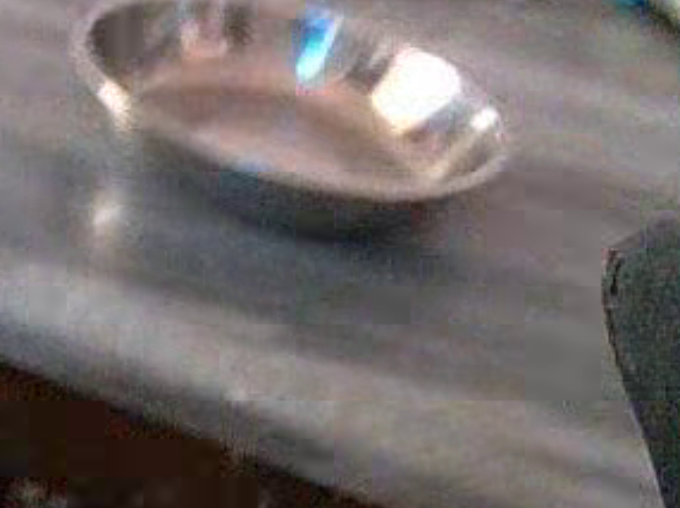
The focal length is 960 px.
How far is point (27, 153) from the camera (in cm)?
27.2
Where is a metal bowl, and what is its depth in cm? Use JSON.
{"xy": [328, 127], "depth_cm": 32.4}
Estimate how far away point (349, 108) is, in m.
0.34
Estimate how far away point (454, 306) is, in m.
0.25
